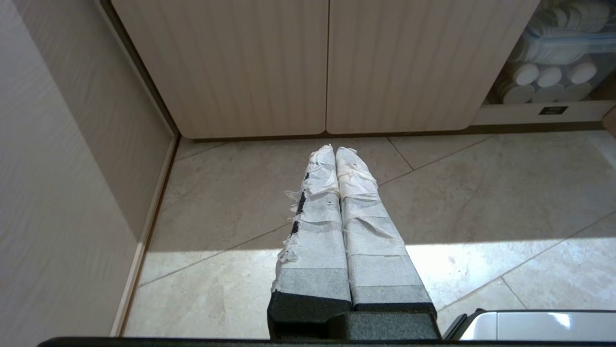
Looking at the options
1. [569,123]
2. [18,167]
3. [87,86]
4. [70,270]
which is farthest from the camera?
[569,123]

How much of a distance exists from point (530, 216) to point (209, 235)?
0.844 m

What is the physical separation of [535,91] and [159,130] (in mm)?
1091

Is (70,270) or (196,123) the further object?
(196,123)

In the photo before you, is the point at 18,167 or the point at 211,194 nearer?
the point at 18,167

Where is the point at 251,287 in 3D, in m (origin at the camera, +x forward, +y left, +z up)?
(0.731, 0.135, -0.261)

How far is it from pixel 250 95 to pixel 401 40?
1.260 ft

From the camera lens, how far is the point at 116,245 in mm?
680

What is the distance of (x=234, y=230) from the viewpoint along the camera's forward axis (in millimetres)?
818

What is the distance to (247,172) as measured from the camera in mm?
928

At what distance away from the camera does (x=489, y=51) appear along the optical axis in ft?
2.325

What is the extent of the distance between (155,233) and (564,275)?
1.009 m

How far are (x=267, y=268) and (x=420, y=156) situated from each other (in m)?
0.556

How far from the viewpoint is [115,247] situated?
676 millimetres

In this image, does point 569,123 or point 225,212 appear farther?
point 569,123

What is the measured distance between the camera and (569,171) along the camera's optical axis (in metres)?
0.899

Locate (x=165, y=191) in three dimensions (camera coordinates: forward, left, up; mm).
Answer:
(895, 411, -42)

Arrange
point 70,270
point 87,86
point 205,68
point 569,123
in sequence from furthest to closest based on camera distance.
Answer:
point 569,123, point 205,68, point 87,86, point 70,270

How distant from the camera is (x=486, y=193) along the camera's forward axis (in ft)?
2.835

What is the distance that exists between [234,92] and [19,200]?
0.484 m

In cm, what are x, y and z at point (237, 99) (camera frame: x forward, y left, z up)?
(81.4, 18.4, 20.1)

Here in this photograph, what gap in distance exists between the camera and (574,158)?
0.924 meters

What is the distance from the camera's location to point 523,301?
699 mm
